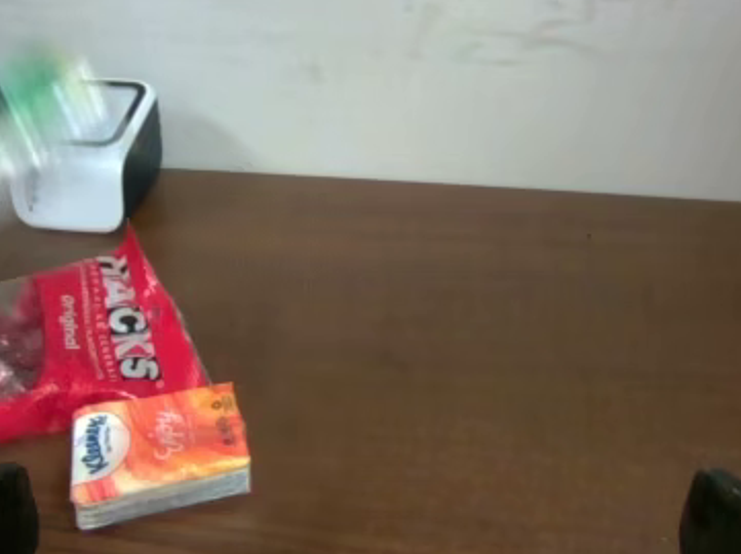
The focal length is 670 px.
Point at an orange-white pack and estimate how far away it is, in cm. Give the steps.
Pixel: (163, 460)
Edges: (72, 471), (244, 433)
Size in the image = √((244 - 72)² + (471 - 433)²) = 176 px
Actual size ≈ 7.3 cm
Depth = focal length × actual size / size in the image = 670 × 7.3 / 176 = 27.8 cm
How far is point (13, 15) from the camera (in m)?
0.59
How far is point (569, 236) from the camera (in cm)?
54.7
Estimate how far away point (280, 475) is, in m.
0.32
